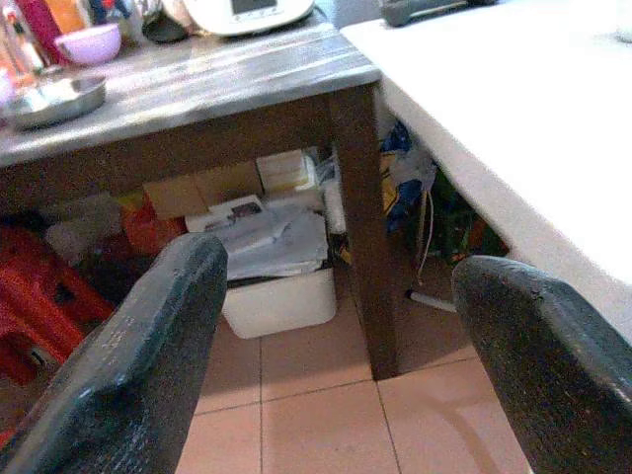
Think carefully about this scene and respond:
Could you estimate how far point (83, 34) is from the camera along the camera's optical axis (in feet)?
3.07

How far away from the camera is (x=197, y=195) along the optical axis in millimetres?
1087

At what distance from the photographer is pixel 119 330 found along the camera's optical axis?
0.208ft

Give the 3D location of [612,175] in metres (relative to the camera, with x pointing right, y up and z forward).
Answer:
(0.164, 0.034, 0.223)

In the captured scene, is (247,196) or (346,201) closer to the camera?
(346,201)

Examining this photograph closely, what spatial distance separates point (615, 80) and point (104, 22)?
1.06 meters

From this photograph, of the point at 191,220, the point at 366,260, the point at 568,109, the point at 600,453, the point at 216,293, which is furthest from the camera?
the point at 191,220

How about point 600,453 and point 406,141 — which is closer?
point 600,453

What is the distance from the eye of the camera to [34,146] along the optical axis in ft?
1.61

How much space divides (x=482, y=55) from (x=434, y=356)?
72.6cm

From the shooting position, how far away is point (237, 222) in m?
1.09

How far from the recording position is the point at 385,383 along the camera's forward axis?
3.087 ft

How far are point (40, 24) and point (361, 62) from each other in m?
0.87

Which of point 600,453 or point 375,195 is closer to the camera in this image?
point 600,453

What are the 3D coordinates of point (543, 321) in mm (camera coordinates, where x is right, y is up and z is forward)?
(40, -15, 71)

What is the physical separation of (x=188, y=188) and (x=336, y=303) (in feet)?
1.72

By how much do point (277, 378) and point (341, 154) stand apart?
2.149 ft

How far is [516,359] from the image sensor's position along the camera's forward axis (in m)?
0.08

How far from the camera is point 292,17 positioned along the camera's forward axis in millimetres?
775

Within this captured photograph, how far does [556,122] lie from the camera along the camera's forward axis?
0.29m

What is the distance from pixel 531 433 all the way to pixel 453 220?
1.01 m

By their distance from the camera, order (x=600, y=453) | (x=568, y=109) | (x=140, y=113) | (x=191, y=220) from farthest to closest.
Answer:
1. (x=191, y=220)
2. (x=140, y=113)
3. (x=568, y=109)
4. (x=600, y=453)

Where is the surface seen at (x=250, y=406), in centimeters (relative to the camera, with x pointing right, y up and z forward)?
(-16.8, -41.0, 95.9)
